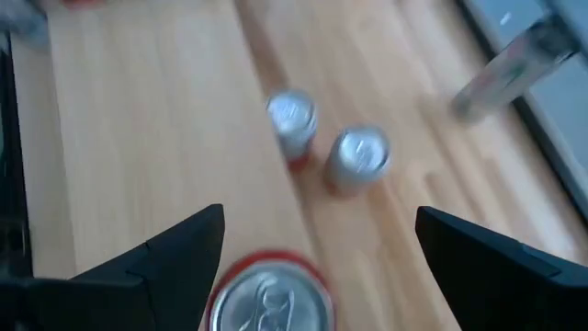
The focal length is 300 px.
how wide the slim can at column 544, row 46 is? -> 5.3 cm
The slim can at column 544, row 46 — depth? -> 31.7 cm
